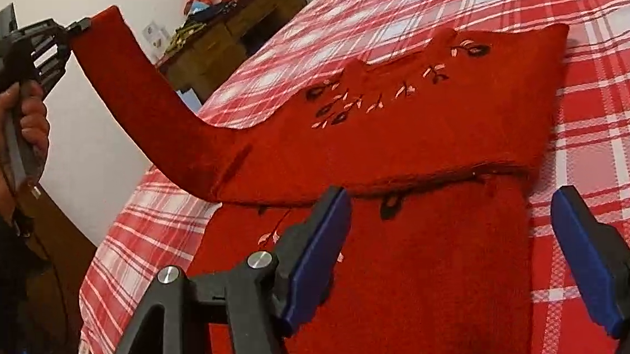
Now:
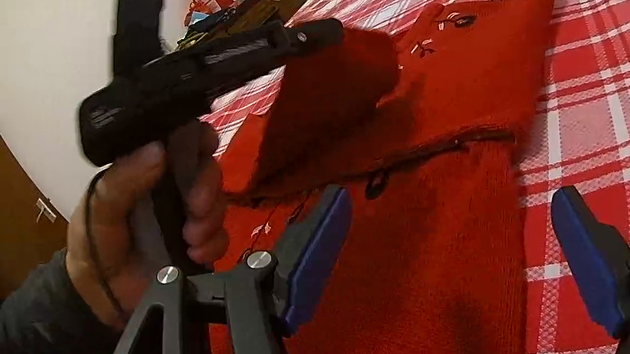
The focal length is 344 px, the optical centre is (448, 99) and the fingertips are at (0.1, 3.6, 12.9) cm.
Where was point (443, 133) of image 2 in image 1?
[455, 162]
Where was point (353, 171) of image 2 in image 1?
[365, 188]
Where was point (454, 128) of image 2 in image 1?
[466, 157]
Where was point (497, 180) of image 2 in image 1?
[509, 213]
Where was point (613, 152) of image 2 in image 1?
[614, 192]
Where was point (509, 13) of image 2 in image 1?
[523, 49]
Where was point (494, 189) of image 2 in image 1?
[506, 220]
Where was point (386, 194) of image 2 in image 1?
[400, 217]
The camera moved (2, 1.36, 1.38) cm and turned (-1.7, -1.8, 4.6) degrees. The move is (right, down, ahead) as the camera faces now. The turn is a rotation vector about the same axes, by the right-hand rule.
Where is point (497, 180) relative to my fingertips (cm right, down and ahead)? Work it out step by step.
Match in image 1: (509, 213)
Lens distortion: too large to triangulate
Estimated depth ≈ 16.8 cm
Right of the camera = (x − centre x) × depth / focal length = (497 − 448) × 16.8 / 344 = 2.4 cm
Down from the camera = (y − centre y) × depth / focal length = (180 − 99) × 16.8 / 344 = 4.0 cm
From the fingertips = (right, down, depth) − fingertips = (2.4, 4.0, 16.8) − (0.1, 3.6, 12.9) = (2.3, 0.4, 3.9) cm
Would closing now pinch that exact spot? no
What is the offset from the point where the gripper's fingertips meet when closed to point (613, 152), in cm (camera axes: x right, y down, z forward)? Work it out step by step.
Match in image 1: (614, 192)
Lens distortion: too large to triangulate
Estimated depth ≈ 15.7 cm
Right of the camera ≈ 8.3 cm
Down from the camera ≈ 2.6 cm
From the fingertips = (right, down, depth) − fingertips = (8.3, 2.6, 15.7) − (0.1, 3.6, 12.9) = (8.2, -1.0, 2.8) cm
Would closing now pinch that exact spot? no
